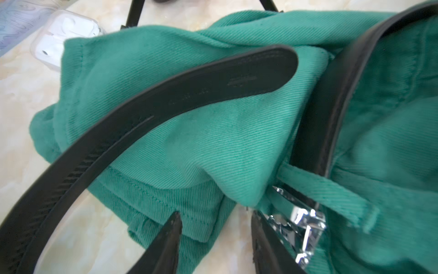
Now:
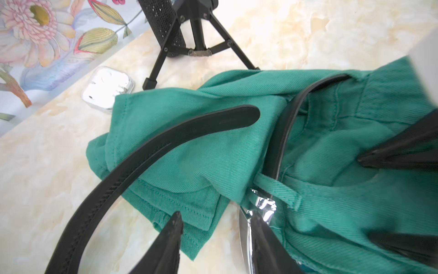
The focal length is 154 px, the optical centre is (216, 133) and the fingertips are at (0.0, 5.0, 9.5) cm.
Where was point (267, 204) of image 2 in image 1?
[312, 218]
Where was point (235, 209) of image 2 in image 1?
[246, 211]
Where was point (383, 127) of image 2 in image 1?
out of view
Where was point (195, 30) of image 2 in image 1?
out of view
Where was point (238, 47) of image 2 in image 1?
out of view
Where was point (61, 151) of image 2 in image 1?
[9, 128]
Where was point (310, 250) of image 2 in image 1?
out of view
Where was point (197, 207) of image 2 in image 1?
[192, 209]
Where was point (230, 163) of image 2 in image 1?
[244, 149]
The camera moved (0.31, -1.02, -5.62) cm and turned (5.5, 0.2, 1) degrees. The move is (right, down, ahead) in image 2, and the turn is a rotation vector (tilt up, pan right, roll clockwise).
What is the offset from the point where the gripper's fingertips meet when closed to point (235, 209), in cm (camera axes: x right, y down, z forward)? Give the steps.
Match in image 1: (246, 211)
Lens distortion: small
With the camera's turn undone = (246, 211) rotated by (-5.5, -0.2, -1) degrees = (249, 230)
Parallax in y = 230 - 209 = 21 px
Pixels from centre = 230 - 133 = 97 px
Depth = (focal length × move down - pixels from centre × move ahead) / parallax = (154 × (-1.02) - 97 × (-5.62)) / 21 = (-157.08 - (-545.14)) / 21 = 388.06 / 21 = 18.5 cm
Right of the camera ≈ 2.3 cm
Down from the camera ≈ 8.6 cm
From the fingertips = (right, down, depth) - fingertips = (2.3, 8.6, 18.5) - (0.0, 5.0, 9.5) = (2.3, 3.6, 9.0) cm
If I closed now, would that point be between the fingertips? no
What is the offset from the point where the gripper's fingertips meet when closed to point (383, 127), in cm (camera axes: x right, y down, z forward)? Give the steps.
Match in image 1: out of view, so can't triangulate
Depth ≈ 12.7 cm
Right of the camera = (x - centre x) × depth / focal length = (383 - 216) × 12.7 / 154 = 13.8 cm
Down from the camera = (y - centre y) × depth / focal length = (127 - 133) × 12.7 / 154 = -0.5 cm
From the fingertips = (right, down, depth) - fingertips = (13.8, -0.5, 12.7) - (0.0, 5.0, 9.5) = (13.8, -5.5, 3.2) cm
If I closed now, would that point be between the fingertips? no
